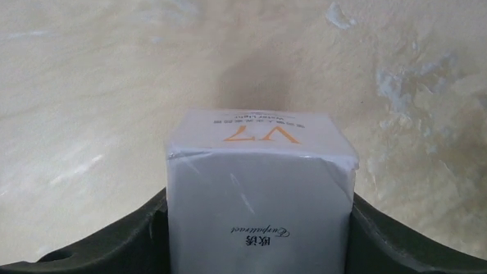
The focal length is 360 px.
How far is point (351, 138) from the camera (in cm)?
18.3
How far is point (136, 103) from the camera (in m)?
0.16
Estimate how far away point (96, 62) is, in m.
0.16
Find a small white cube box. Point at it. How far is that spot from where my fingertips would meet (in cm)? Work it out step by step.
Where the fingertips would meet: at (258, 189), depth ≈ 15.0 cm
Small white cube box: at (261, 165), depth ≈ 10.0 cm
Ahead = object depth - fingertip depth = 10.0 - 15.0 = -5.0 cm
Right of the fingertips ≈ 0.1 cm
Down from the fingertips ≈ -1.2 cm
Distance = √(ahead² + right² + down²) = √((-5.0)² + 0.1² + (-1.2)²) = 5.1 cm
